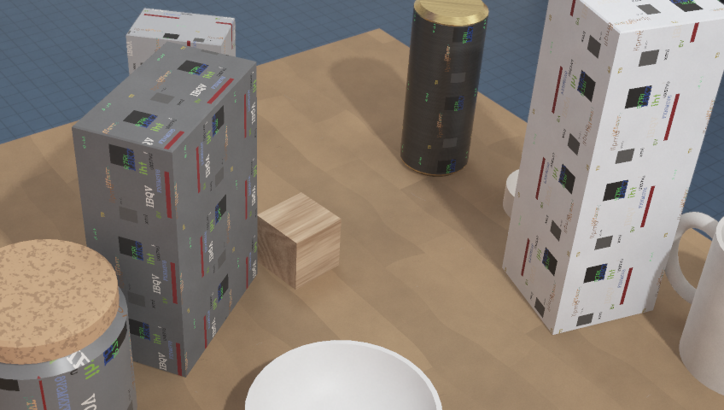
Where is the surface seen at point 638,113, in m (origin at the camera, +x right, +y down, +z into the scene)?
(0.152, -0.051, 0.582)

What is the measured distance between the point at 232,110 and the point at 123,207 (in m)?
0.082

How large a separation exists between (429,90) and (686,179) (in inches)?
8.07

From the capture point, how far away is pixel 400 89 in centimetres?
90.8

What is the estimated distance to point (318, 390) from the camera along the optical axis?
60.8 cm

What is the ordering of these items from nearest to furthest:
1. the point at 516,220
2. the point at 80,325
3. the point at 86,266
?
the point at 80,325 < the point at 86,266 < the point at 516,220

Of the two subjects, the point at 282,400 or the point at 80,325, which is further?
the point at 282,400

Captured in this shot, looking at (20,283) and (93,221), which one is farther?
(93,221)

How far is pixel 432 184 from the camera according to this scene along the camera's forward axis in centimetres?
79.6

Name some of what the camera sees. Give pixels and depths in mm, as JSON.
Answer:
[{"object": "mug", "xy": [705, 302], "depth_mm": 623}, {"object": "can", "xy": [442, 84], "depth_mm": 752}]

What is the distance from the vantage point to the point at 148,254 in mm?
574

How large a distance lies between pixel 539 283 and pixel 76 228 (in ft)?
1.042

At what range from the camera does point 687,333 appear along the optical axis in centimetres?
64.9

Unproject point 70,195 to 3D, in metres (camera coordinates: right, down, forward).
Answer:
(-0.210, -0.007, 0.760)

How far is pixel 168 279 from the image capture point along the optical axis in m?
0.580

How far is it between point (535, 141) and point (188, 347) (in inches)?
9.55

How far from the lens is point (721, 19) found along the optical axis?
1.850 ft

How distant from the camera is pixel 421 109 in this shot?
2.528 ft
